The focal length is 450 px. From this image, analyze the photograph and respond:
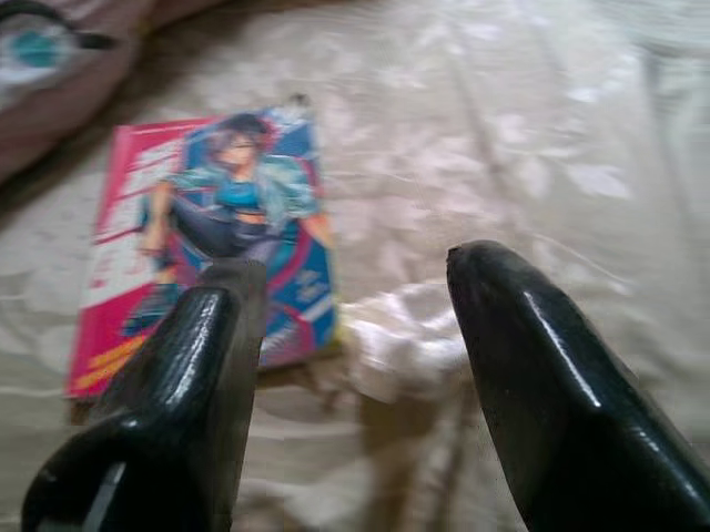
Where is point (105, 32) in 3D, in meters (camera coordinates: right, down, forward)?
(-0.177, -0.159, 0.311)

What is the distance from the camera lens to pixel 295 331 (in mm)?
222

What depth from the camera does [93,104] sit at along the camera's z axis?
1.064ft

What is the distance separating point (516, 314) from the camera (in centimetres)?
6.9

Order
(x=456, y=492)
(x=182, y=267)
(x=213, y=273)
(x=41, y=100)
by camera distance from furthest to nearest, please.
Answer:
(x=41, y=100)
(x=182, y=267)
(x=456, y=492)
(x=213, y=273)

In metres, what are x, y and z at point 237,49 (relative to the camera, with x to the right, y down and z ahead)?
(-0.105, -0.183, 0.388)

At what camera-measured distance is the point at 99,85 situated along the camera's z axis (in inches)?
12.61

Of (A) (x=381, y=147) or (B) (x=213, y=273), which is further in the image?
(A) (x=381, y=147)

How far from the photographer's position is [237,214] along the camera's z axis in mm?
268

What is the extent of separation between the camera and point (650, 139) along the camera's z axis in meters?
0.309

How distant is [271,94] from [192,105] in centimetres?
6.1

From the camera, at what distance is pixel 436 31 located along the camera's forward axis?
0.394 metres

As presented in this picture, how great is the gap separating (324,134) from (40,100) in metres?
0.185

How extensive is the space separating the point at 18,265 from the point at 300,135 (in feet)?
0.621

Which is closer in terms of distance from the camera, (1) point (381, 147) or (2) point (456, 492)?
(2) point (456, 492)

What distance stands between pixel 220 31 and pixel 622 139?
0.348 metres

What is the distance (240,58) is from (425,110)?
169 millimetres

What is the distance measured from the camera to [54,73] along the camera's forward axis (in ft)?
0.944

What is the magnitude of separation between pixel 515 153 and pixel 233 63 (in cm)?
24.3

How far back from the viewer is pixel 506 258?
0.272 ft

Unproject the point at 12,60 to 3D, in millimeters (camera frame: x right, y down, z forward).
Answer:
(-217, -124, 279)

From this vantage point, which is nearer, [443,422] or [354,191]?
[443,422]

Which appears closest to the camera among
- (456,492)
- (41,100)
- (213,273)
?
(213,273)
